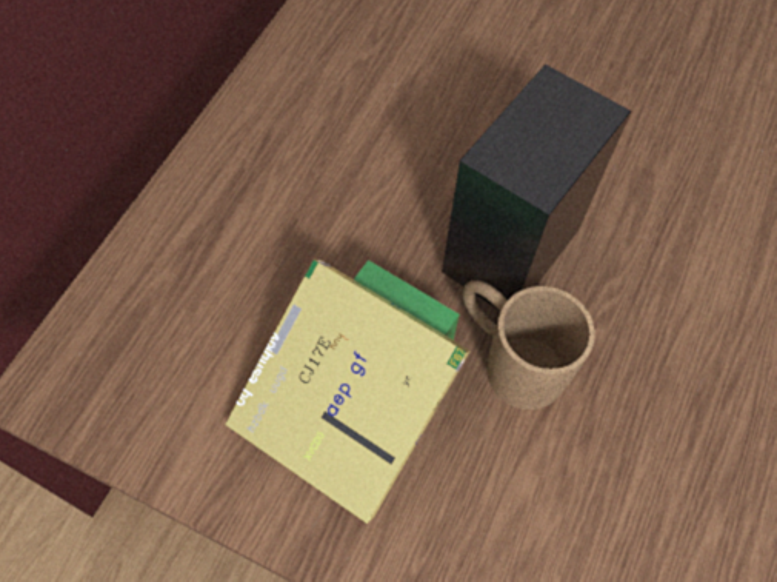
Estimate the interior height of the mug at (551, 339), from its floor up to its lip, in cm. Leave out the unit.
8.6
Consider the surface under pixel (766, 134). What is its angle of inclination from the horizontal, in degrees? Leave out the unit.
0
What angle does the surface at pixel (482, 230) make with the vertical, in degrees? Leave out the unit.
0
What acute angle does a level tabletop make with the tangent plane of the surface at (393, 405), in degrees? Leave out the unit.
32
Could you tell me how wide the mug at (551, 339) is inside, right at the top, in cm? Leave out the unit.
6.5
